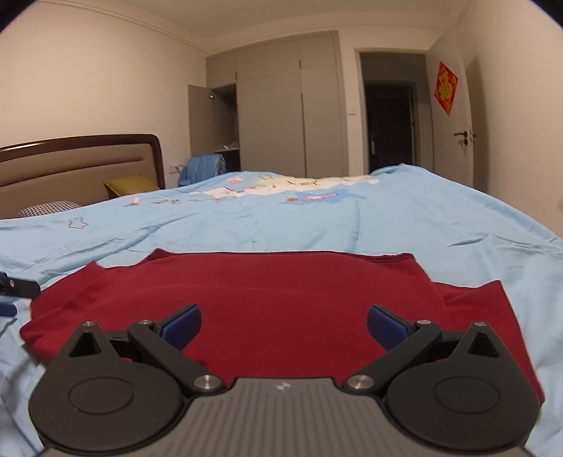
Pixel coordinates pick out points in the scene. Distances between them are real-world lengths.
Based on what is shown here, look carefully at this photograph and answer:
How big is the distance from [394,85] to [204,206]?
394.2 cm

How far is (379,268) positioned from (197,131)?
3.26m

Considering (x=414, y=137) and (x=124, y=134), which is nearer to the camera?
(x=124, y=134)

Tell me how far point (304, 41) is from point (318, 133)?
4.006ft

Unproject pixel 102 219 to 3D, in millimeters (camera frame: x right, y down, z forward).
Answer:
(-672, -94, 785)

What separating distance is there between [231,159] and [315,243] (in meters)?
3.12

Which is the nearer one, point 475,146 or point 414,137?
point 475,146

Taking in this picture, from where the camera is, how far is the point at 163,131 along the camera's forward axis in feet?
7.95

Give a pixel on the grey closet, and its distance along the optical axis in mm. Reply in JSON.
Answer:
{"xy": [282, 113], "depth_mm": 2771}

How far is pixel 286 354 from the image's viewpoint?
6.74 inches

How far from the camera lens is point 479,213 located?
475 millimetres

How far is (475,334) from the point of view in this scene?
0.07 meters

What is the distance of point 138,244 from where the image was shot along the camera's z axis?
480mm

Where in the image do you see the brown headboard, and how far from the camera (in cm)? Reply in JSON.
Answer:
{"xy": [81, 165], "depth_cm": 139.2}

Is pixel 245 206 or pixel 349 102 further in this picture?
pixel 349 102

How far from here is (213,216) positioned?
0.68m

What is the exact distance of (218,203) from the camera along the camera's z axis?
0.89m

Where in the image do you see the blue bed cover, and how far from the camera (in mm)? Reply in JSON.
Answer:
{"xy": [387, 225], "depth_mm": 467}

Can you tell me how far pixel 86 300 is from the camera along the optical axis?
0.744 ft

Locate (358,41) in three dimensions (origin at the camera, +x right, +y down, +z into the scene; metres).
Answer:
(0.837, -2.340, 2.241)
